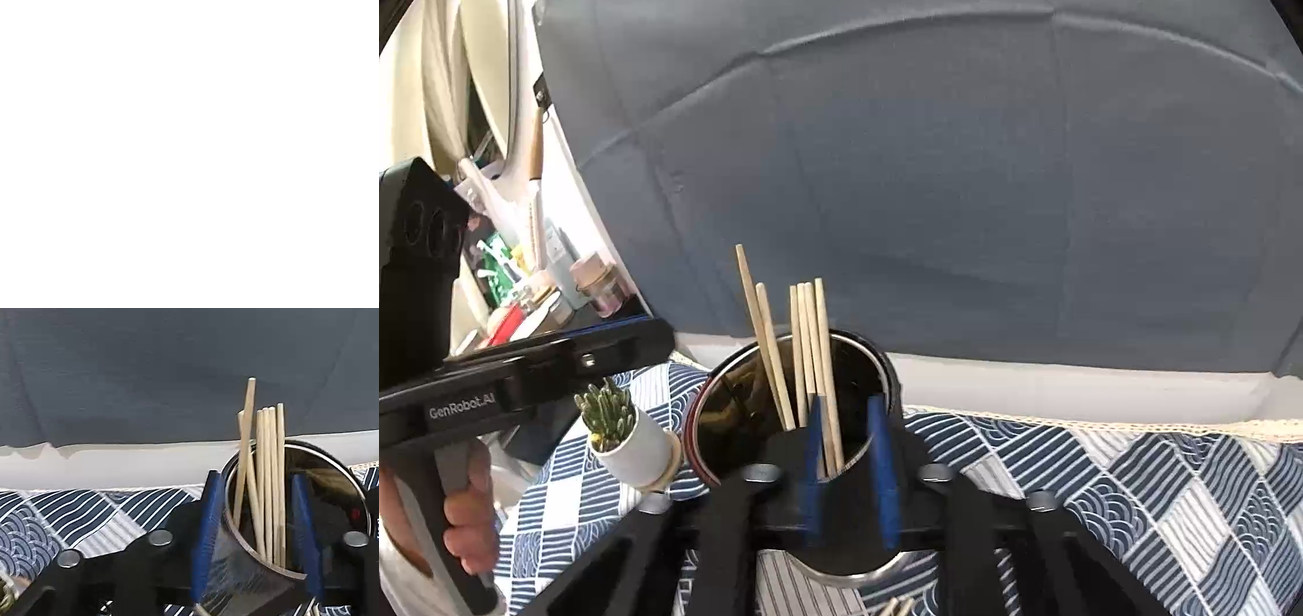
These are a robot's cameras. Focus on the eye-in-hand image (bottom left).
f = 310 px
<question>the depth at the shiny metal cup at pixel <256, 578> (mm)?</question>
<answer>Its depth is about 163 mm.</answer>
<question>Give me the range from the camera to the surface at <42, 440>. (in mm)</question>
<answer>The surface at <42, 440> sits about 350 mm away.</answer>
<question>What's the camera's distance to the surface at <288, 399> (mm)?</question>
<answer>Approximately 364 mm.</answer>
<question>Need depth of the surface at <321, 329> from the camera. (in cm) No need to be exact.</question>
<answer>28 cm or so.</answer>
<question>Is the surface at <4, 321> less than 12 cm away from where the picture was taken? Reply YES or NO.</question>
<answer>NO</answer>
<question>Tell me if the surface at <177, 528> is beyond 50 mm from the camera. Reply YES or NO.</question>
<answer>YES</answer>
